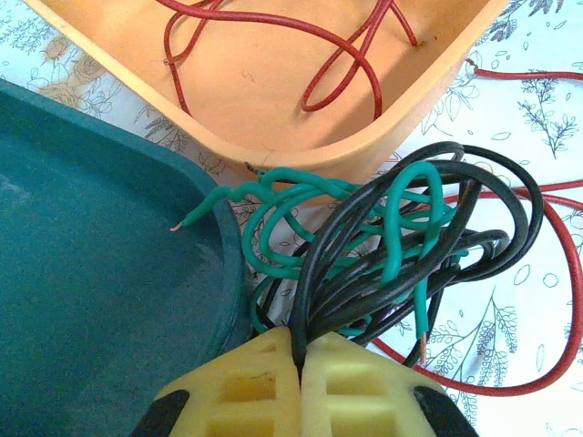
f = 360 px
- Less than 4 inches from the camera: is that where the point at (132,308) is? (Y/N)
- N.
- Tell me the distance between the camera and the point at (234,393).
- About 2.8 inches.
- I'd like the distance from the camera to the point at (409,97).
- About 4.7 inches.
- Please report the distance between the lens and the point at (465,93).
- About 7.6 inches.
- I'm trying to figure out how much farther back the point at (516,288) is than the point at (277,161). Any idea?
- About 1.4 inches.
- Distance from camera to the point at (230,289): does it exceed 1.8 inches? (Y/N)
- Y.
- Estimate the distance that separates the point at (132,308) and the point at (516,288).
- About 7.0 inches.
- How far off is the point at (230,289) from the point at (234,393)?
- About 1.5 inches.
